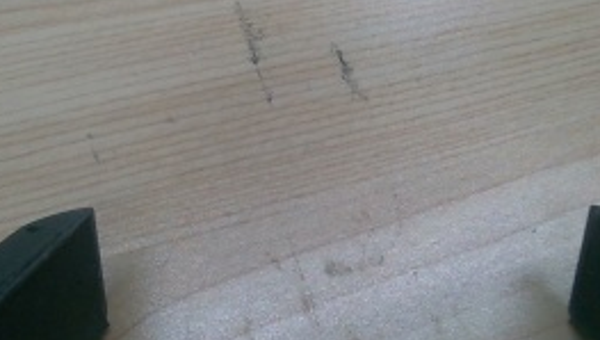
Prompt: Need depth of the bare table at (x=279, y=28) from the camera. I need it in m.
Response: 0.133 m

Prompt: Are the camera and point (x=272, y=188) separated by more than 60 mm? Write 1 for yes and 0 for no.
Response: 1

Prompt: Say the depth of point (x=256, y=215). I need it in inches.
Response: 4.2 in

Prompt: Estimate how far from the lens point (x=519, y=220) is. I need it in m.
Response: 0.107 m

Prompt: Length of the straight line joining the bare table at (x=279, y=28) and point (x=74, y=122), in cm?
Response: 5.7 cm

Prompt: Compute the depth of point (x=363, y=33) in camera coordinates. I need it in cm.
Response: 13.3 cm

